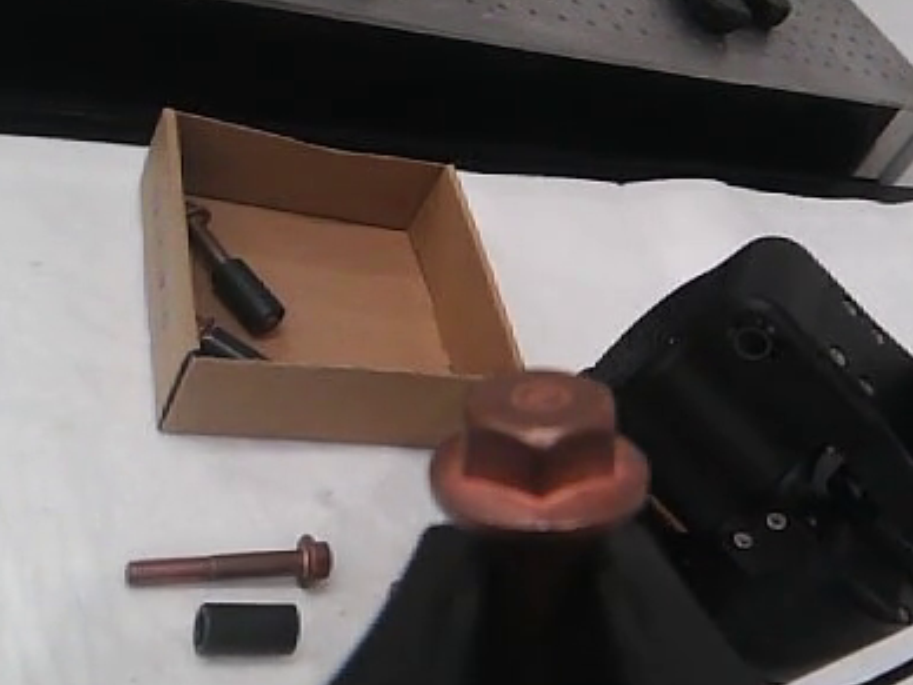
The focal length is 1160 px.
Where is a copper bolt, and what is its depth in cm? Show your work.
Position in the image: (309, 561)
Edge pixels: (140, 585), (329, 558)
Size in pixels = √((329 - 140)² + (585 - 558)²) = 191 px
Physical size ≈ 6.7 cm
Depth = focal length · physical size / size in pixels = 1160 · 6.7 / 191 = 40.7 cm
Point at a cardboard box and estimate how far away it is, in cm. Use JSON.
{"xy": [365, 243], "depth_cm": 60.1}
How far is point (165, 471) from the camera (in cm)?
45.2
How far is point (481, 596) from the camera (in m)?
0.100
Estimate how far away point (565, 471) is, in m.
0.101
